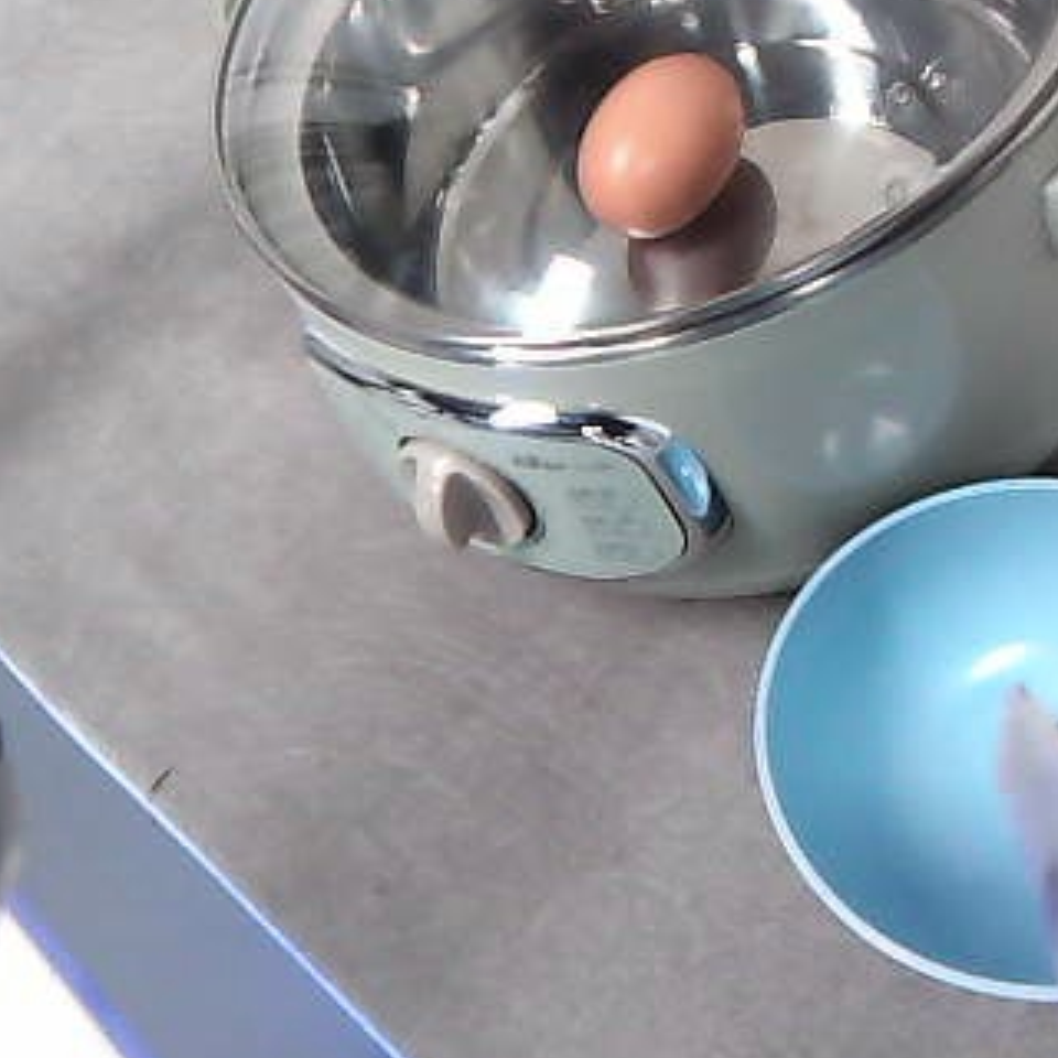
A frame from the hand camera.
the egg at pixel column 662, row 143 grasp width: 4.1cm.
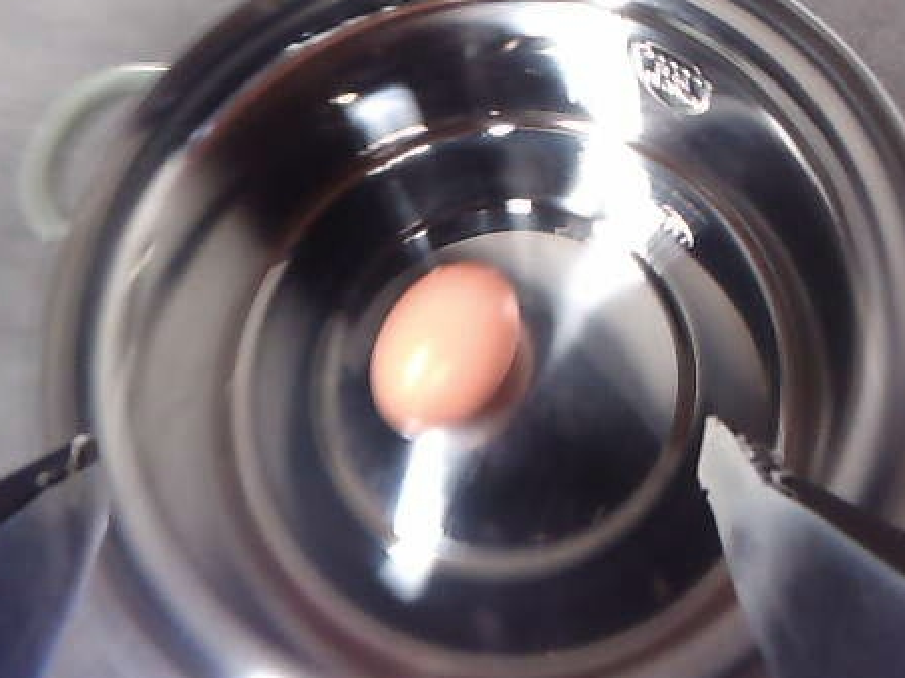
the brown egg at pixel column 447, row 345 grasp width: 4.3cm.
